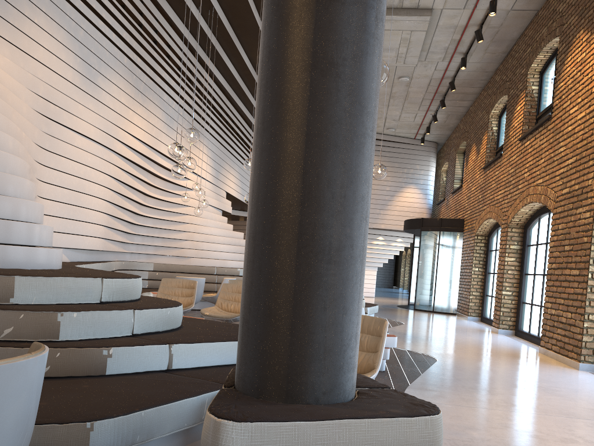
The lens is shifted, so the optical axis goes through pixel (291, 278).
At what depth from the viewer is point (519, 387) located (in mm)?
5304

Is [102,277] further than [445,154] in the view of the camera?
No

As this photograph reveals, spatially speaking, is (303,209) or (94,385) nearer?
(303,209)

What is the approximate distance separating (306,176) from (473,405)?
3642 mm

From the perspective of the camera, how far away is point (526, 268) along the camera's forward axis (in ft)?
33.5

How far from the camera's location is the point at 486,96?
43.4 ft

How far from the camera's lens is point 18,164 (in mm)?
4193

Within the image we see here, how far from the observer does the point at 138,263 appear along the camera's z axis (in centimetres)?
1035

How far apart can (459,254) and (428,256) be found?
86cm

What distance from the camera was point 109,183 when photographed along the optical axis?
7.38 meters

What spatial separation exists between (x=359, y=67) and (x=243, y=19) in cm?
969

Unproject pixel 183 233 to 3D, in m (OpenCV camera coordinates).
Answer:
(-2.30, -0.96, 10.87)

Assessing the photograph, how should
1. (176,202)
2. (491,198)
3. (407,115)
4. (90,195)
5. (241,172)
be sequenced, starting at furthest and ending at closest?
(407,115) → (241,172) → (491,198) → (176,202) → (90,195)

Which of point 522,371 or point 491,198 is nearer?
point 522,371

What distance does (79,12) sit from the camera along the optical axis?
20.6 ft

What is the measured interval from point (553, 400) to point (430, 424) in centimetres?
407

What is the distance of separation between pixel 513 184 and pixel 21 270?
30.9 ft

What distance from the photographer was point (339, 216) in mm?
1421

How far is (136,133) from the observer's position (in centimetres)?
796

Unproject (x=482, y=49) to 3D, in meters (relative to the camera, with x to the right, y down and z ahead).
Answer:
(4.23, -5.05, 11.30)

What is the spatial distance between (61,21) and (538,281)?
28.2 ft

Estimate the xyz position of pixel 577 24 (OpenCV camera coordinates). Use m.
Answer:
(4.31, -3.82, 7.70)

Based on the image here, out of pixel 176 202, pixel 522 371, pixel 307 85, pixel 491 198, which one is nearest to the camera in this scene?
pixel 307 85
